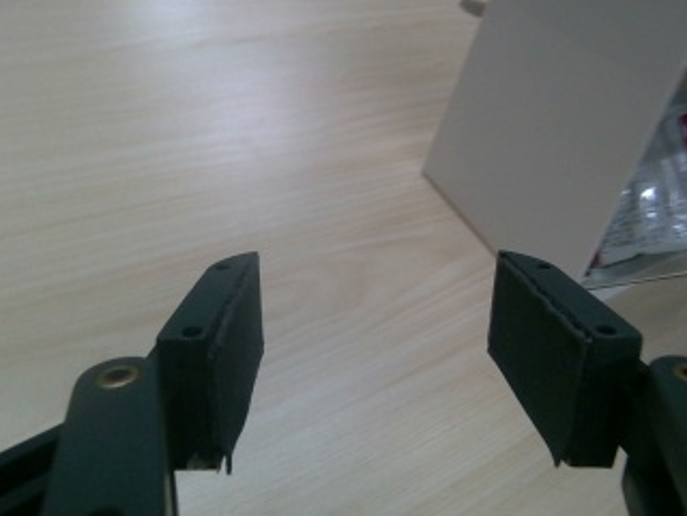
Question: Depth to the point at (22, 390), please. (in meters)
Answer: roughly 0.179 m

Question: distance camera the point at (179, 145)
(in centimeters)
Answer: roughly 28.2 cm

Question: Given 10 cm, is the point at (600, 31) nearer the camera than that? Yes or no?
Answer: no

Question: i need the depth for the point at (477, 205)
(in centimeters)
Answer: roughly 27.5 cm

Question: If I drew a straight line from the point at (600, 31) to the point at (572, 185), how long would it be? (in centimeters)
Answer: roughly 6.5 cm

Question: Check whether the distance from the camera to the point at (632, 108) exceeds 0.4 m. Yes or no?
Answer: no

